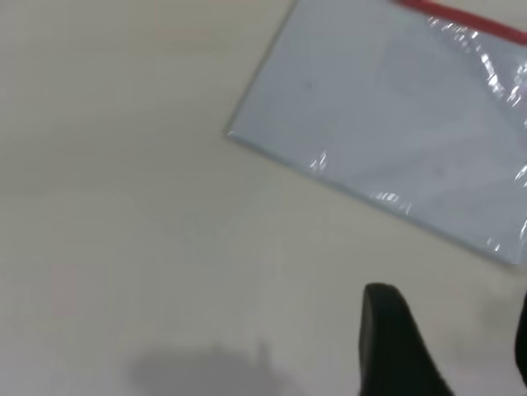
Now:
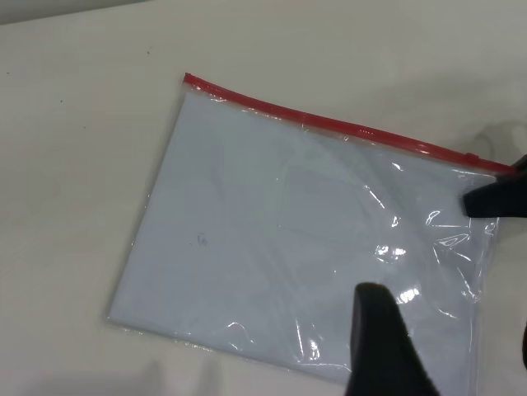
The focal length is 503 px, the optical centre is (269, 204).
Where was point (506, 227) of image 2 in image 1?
out of view
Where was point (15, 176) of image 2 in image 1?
[163, 26]
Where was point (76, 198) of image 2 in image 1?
[206, 48]
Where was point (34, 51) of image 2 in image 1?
out of view
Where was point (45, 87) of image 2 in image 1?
out of view
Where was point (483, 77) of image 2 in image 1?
out of view
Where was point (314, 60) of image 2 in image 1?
out of view
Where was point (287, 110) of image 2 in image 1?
out of view
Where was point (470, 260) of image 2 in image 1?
out of view
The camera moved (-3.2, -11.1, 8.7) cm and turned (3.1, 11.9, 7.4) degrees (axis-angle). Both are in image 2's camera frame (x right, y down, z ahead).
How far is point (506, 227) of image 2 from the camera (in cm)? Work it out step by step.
Match in image 1: out of view, so can't triangulate
Depth ≈ 49.2 cm
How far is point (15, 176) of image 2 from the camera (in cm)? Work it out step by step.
Match in image 1: (163, 26)
Lens distortion: small
Corrected for the turn = (163, 26) rotated by (-3.1, -11.9, -7.4) degrees = (28, 67)
Parallax in y = 67 - 176 = -109 px
Pixels from centre = 67 - 204 = -137 px
Depth = (focal length * move down - pixels from centre * move ahead) / parallax = (503 * (-11.1) - (-137) * 8.7) / (-109) = (-5583.3 - (-1191.9)) / (-109) = -4391.4 / (-109) = 40.3 cm
